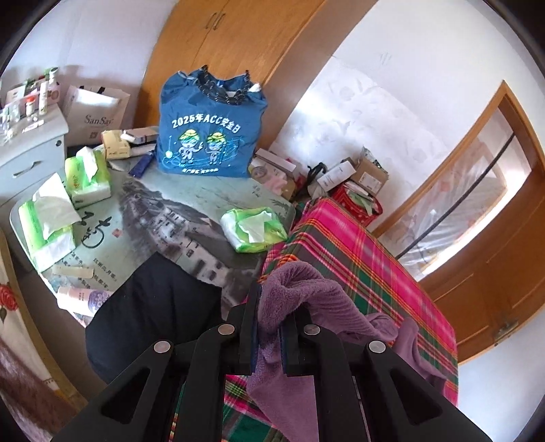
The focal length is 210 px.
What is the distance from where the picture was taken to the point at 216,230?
1.466 ft

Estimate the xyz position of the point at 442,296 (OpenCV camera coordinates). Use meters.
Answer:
(1.325, 0.490, 1.172)

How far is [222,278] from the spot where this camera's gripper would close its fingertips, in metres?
0.271

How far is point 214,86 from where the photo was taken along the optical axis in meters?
0.377

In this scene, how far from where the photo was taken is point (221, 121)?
426mm

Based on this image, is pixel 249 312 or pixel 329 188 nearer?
pixel 249 312

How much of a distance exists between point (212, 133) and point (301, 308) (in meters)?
0.461

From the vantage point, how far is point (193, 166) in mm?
486

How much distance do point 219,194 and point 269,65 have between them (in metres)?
0.569

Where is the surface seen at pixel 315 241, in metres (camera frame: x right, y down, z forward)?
(0.082, 0.015, 0.386)

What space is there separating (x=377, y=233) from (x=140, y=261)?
143.0cm

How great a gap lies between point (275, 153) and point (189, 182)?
1.011m

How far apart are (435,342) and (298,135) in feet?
4.297

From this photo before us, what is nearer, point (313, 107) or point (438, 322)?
point (438, 322)

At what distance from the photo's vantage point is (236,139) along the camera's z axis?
487mm

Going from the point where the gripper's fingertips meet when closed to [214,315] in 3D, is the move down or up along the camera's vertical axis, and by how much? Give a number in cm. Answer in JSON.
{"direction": "down", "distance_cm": 9.5}

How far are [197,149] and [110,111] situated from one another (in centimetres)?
69.4

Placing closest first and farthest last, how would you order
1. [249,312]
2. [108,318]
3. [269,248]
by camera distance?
[249,312]
[108,318]
[269,248]

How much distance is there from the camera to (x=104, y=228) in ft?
0.993

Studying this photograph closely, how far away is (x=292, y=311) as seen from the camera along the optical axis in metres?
0.096

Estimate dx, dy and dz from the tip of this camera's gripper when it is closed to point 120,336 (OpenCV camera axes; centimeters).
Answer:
(-20.4, 10.3, 7.2)

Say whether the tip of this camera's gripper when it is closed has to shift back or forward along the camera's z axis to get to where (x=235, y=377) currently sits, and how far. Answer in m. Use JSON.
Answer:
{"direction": "forward", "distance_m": 0.046}

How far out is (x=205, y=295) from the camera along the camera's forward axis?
305mm

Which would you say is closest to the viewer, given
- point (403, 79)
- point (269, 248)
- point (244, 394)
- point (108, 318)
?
point (244, 394)

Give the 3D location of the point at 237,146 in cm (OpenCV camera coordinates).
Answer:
(-8.8, -22.6, 50.7)

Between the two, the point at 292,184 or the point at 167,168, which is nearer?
the point at 167,168

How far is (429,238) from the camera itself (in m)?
1.425
